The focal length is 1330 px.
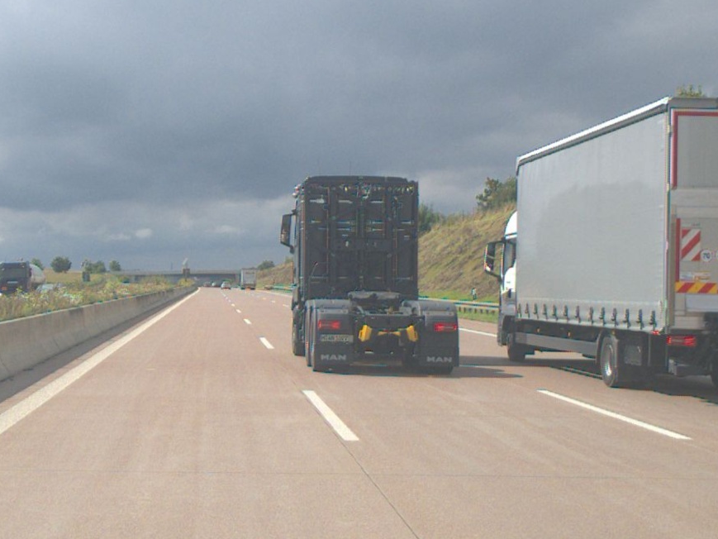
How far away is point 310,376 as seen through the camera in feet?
71.5

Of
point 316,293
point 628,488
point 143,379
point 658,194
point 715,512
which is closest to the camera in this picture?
point 715,512

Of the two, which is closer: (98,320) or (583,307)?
(583,307)

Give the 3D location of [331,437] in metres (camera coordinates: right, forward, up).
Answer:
(-0.28, 13.28, -1.59)

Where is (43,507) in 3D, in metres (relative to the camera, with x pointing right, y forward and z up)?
(-2.13, 8.85, -1.53)

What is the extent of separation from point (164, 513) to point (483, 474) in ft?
10.4

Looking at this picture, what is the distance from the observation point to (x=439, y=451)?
12.5 meters

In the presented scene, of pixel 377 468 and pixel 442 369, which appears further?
pixel 442 369

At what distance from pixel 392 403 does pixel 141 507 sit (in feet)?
28.1

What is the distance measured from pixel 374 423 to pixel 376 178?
11.7 meters

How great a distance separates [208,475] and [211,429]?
3.37m

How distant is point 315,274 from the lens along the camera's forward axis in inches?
1015

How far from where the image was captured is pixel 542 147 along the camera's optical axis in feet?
81.8

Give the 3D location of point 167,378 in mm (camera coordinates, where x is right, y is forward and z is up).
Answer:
(-3018, 20821, -1636)

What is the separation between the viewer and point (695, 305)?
57.4 feet

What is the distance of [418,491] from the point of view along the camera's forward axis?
32.8ft

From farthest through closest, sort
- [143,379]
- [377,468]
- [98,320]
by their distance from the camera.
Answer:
1. [98,320]
2. [143,379]
3. [377,468]

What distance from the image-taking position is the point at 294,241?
92.6 ft

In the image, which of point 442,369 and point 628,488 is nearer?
point 628,488

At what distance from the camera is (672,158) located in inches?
708

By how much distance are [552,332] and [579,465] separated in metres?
13.7

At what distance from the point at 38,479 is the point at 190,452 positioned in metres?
2.02

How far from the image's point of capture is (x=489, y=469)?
11381 mm
